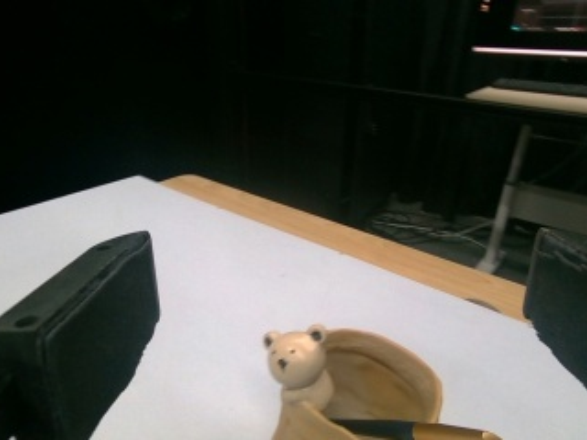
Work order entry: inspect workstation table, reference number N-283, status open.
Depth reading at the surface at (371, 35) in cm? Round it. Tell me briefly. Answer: It's roughly 144 centimeters from the lens.
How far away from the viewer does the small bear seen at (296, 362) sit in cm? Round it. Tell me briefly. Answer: Around 18 centimeters.
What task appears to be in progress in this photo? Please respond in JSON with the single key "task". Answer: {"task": "positioning an open gripper near a bowl-like container that holds a pen-like object"}
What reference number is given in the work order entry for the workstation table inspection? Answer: The reference number given in the work order entry is N-283.
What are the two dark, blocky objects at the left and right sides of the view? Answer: The jaws of a gripper
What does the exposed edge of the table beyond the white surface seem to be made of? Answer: The exposed edge of the table seems to be made of light-coloured wood.
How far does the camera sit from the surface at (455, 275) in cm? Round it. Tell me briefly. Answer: 45 centimeters from the camera.
